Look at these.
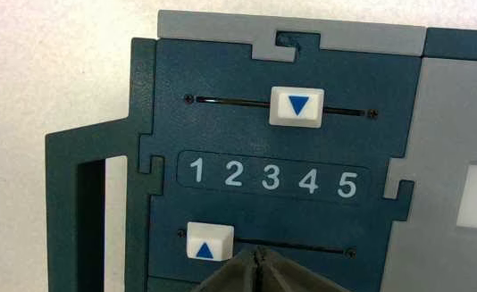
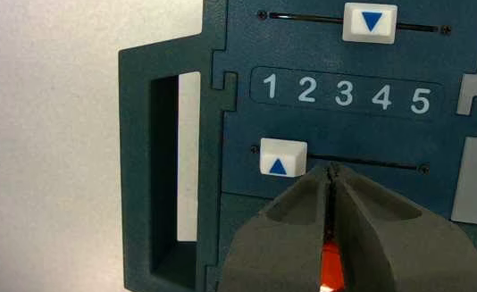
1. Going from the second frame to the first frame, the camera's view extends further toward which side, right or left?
Right.
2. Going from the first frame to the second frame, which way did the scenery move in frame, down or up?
Up.
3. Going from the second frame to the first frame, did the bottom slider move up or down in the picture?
Down.
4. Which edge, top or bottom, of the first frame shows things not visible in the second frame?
Top.
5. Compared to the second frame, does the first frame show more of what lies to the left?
No.
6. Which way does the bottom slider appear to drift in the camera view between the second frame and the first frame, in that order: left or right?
Left.
